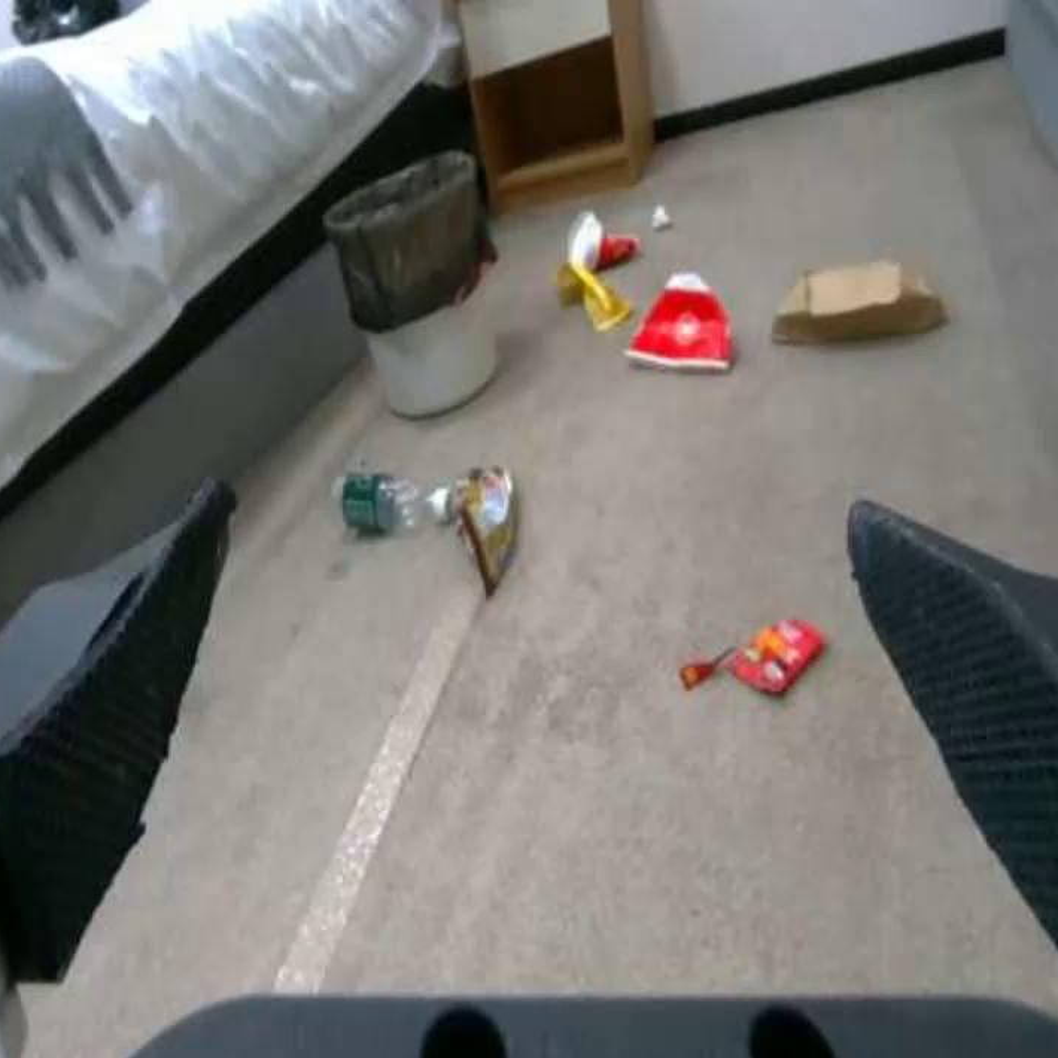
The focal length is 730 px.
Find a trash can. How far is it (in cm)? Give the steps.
Pixel: (409, 236)
Opposite edges: (351, 309), (484, 269)
Size in the image = sqrt((484 - 351)^2 + (309 - 269)^2) = 139 px
Physical size ≈ 21.2 cm
Depth = focal length * physical size / size in the image = 730 * 21.2 / 139 = 111.3 cm
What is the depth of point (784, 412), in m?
0.908
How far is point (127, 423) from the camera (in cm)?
105.8
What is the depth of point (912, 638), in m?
0.105
